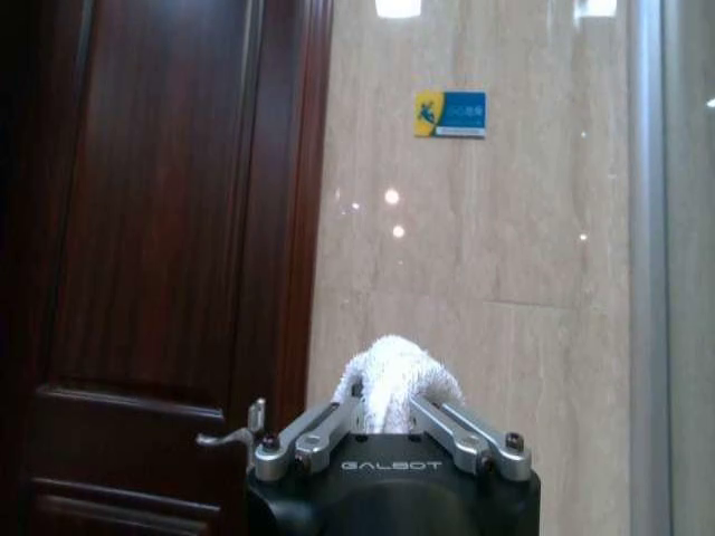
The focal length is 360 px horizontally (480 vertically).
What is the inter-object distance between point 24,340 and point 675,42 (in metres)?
1.31

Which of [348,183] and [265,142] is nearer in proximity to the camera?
[348,183]

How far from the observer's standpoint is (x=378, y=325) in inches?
23.49

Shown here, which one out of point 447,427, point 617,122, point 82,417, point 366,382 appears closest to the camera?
point 447,427

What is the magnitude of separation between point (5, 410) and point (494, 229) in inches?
41.41

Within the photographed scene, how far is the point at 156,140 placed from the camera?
0.80m

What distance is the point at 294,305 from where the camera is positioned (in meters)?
0.61

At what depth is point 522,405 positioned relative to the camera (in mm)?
546

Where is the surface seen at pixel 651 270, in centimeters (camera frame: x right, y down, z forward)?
(42.3, -0.4, 52.5)

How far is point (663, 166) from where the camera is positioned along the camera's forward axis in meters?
0.54

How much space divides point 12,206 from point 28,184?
4.9 centimetres

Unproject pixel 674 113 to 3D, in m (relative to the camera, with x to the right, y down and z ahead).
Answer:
(0.470, -0.182, 0.542)

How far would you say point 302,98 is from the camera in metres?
0.65

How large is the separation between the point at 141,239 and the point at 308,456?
82.1 cm

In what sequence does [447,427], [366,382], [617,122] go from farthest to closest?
1. [617,122]
2. [366,382]
3. [447,427]

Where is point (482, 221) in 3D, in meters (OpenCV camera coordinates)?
(0.196, -0.064, 0.592)

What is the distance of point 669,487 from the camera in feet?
1.55

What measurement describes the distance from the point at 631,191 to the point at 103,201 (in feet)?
3.40

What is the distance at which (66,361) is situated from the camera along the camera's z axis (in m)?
0.78

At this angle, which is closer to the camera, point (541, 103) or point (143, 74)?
point (541, 103)

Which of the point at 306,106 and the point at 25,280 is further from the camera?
the point at 25,280

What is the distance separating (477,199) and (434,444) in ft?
1.68

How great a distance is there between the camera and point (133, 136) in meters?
0.81
